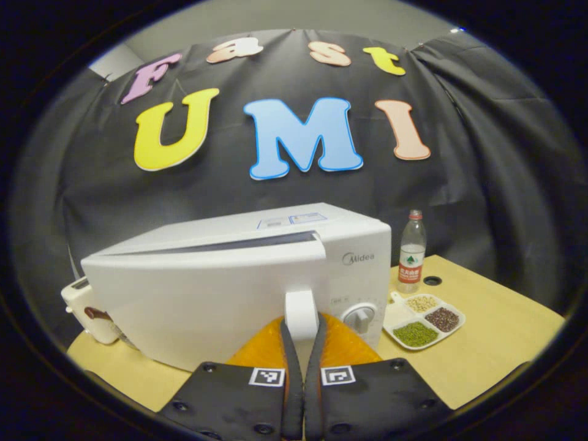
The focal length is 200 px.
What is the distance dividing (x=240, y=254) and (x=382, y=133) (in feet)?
2.216

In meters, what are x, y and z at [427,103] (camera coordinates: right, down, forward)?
(0.607, -0.622, 0.589)

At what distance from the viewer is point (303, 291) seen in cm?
15.0

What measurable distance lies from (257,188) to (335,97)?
46.4 centimetres

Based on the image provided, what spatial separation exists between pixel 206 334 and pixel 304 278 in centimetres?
13.6

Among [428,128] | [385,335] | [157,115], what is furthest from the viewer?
[428,128]

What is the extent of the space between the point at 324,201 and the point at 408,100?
0.667 meters

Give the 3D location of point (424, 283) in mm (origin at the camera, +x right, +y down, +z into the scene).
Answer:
(360, 197, 430)

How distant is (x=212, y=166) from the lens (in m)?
0.535

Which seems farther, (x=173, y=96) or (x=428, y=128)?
(x=428, y=128)

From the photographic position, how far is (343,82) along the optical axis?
552 mm

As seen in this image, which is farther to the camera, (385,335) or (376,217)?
(376,217)

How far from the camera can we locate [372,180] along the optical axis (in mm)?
588

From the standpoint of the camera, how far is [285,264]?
0.484 feet

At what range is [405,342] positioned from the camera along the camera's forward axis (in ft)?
0.810

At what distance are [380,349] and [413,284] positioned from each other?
220 millimetres

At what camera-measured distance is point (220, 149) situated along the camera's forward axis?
532 mm

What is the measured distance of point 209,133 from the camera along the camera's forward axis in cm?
52.2

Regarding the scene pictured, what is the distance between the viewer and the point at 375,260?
180 millimetres

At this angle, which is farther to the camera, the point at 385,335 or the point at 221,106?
the point at 221,106

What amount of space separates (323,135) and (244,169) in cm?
27.3

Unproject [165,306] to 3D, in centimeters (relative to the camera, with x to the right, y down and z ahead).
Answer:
(-13.5, 10.0, 15.3)

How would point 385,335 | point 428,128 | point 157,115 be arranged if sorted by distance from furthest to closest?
point 428,128, point 157,115, point 385,335
